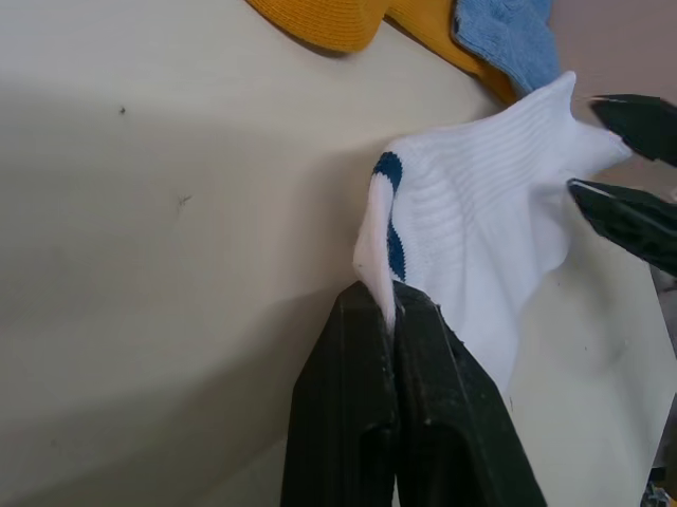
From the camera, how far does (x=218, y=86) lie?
9.1 centimetres

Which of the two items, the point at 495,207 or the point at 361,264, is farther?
the point at 495,207

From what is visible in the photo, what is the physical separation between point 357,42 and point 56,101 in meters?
0.084

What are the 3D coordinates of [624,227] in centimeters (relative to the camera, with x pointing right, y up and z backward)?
(12.9, 1.2, -18.6)

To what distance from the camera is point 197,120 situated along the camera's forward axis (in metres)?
0.085

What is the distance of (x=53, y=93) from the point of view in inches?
2.64

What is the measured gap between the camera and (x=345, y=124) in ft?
0.387

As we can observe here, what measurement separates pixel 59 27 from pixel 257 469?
0.085 meters

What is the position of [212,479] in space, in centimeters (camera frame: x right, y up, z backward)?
(-2.2, -3.9, -7.2)

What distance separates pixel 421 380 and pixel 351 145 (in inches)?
2.91

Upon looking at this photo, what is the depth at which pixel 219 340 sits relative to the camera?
0.078 m

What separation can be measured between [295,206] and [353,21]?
61mm

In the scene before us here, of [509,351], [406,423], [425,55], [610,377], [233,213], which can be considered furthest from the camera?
[610,377]

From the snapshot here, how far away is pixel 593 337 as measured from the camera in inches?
9.99

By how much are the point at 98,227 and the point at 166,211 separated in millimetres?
12

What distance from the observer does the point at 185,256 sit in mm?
77

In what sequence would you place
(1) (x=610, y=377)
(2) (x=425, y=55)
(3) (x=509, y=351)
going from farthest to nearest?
(1) (x=610, y=377) → (2) (x=425, y=55) → (3) (x=509, y=351)

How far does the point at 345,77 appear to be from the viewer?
124 mm

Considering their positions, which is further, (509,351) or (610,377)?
(610,377)

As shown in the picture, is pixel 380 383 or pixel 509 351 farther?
pixel 509 351

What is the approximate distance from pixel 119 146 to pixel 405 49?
0.123 meters

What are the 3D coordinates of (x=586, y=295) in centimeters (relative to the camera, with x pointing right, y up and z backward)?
(15.6, -2.6, -26.0)

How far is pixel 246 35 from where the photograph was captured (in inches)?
3.94
